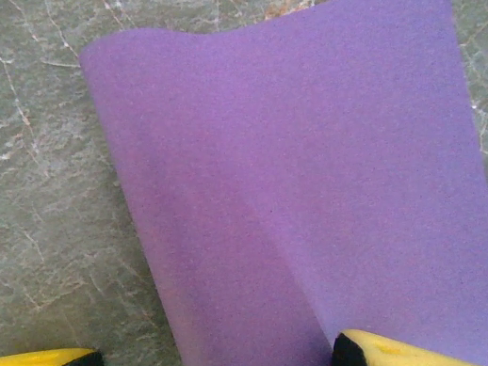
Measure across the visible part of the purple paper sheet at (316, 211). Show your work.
Actual span ≈ 8.9 cm
Endpoints: (143, 246), (484, 179)
Apparent span = √((484 - 143)² + (246 - 179)²) = 348 px
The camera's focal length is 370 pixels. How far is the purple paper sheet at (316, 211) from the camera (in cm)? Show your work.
Distance from the camera = focal length × actual span / apparent span = 370 × 8.9 / 348 = 9.5 cm
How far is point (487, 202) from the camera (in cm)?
9.5
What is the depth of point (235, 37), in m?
0.086
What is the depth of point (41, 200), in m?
0.086
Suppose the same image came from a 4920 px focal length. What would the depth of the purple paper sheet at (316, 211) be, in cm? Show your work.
Distance from the camera = focal length × actual span / apparent span = 4920 × 8.9 / 348 = 125.8 cm
